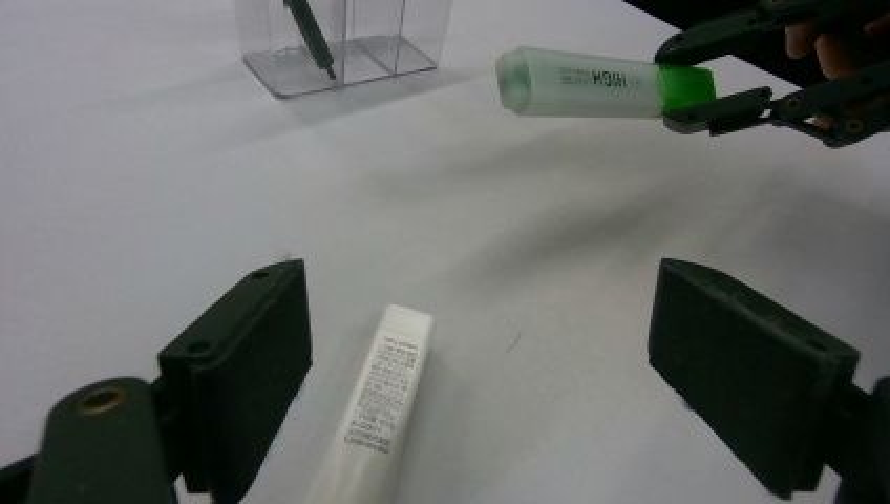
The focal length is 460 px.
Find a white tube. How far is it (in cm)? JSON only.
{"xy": [357, 479], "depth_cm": 12.3}
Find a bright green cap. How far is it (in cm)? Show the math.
Position in the image: (685, 80)
Edges: (683, 68), (690, 105)
Span in the image = √((690 − 683)² + (105 − 68)²) = 38 px
Actual span ≈ 1.7 cm
Depth = focal length × actual span ÷ span in the image = 460 × 1.7 ÷ 38 = 20.6 cm
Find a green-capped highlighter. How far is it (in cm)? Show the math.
Position in the image: (563, 85)
Edges: (603, 116), (606, 59)
Span in the image = √((606 − 603)² + (116 − 59)²) = 57 px
Actual span ≈ 2.3 cm
Depth = focal length × actual span ÷ span in the image = 460 × 2.3 ÷ 57 = 18.6 cm
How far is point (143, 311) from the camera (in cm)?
16.6
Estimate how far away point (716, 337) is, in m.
0.080
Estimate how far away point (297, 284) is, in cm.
9.0
